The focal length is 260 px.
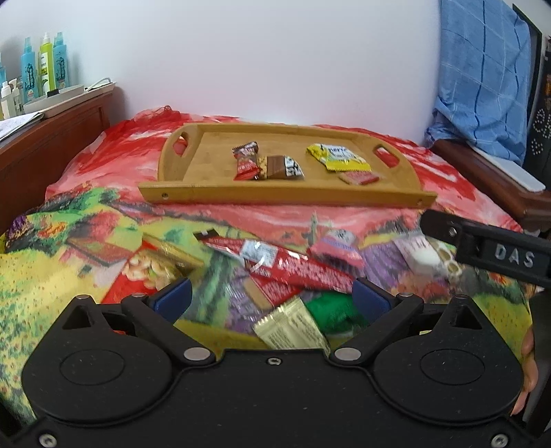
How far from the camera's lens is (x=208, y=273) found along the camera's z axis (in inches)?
8.27

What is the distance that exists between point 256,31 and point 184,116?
11.79 inches

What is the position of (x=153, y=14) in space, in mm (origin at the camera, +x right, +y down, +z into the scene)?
(-323, -543, 468)

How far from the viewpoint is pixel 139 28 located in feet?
1.590

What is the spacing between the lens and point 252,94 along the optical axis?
638 millimetres

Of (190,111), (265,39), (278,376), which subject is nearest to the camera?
(278,376)

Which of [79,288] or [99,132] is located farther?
[99,132]

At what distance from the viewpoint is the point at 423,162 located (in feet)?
1.667

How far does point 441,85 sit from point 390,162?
0.435 m

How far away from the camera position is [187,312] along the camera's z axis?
0.589ft

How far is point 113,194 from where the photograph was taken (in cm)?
29.5

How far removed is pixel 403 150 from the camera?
56.5cm

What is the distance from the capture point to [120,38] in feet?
1.606

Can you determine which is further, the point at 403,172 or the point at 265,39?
the point at 265,39

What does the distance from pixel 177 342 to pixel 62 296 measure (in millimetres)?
199

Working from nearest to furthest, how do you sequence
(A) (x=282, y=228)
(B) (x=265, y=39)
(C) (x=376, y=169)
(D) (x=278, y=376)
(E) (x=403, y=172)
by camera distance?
(D) (x=278, y=376), (A) (x=282, y=228), (E) (x=403, y=172), (C) (x=376, y=169), (B) (x=265, y=39)

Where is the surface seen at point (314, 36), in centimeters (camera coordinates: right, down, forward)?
(10.6, -47.3, 54.6)

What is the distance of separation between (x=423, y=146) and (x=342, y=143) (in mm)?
442

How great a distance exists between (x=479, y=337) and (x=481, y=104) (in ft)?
2.865

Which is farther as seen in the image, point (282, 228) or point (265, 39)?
point (265, 39)

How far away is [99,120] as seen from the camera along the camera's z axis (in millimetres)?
499

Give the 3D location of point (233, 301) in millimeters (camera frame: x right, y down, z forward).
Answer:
(-32, 66, 192)

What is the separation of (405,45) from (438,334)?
78.8cm
